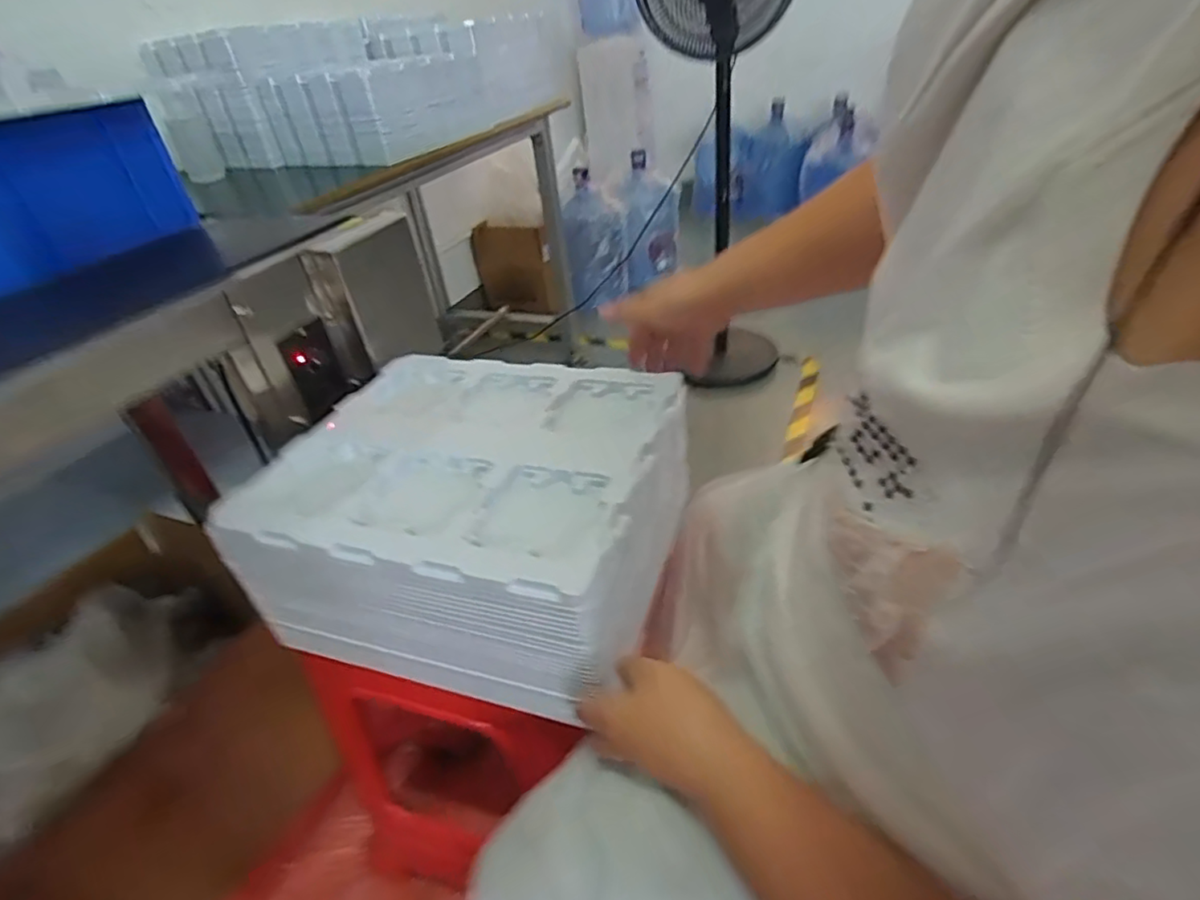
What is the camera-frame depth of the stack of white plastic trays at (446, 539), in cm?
54.7
